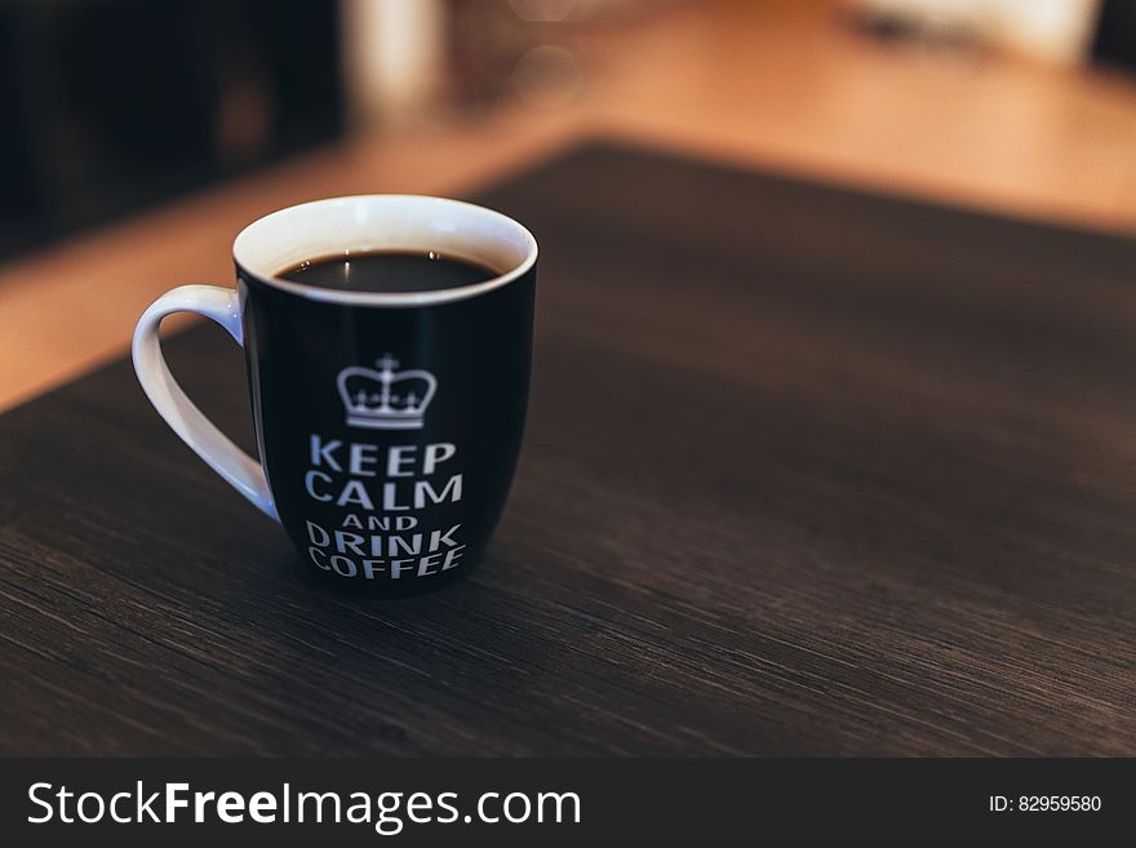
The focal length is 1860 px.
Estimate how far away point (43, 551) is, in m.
0.56
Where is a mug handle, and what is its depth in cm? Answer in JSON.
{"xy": [182, 404], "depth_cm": 54.6}
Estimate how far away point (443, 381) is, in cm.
50.7
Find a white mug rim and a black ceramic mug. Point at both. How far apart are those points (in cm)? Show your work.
White mug rim: at (429, 238), depth ~ 55.7 cm
Black ceramic mug: at (362, 385), depth ~ 50.3 cm
Offset in the image plane ~ 4.7 cm
Depth offset = 55.7 - 50.3 = 5.4 cm
Distance = sqrt(offset in the image plane**2 + depth offset**2) = sqrt(4.7**2 + 5.4**2) = 7.2 cm
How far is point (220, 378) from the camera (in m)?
0.68
